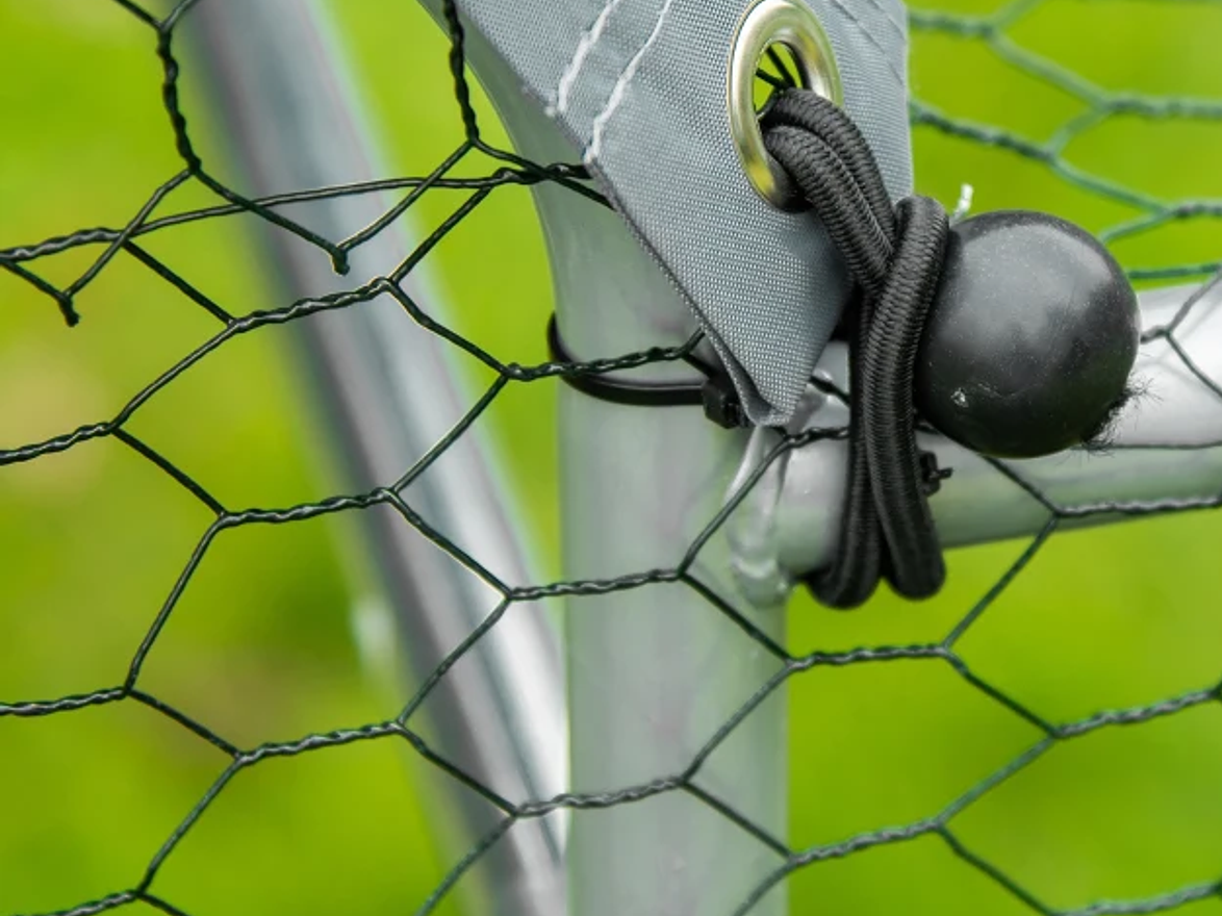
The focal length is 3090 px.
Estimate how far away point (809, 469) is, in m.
0.363
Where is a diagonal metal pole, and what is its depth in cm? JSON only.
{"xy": [365, 346], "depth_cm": 52.2}
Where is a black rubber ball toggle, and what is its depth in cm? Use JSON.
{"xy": [1026, 336], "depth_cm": 34.4}
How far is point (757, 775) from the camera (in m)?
0.390
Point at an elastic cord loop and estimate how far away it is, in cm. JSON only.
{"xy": [873, 346], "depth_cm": 34.7}
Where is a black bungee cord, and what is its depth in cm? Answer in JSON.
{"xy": [946, 340], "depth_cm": 34.6}
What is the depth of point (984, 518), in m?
0.377
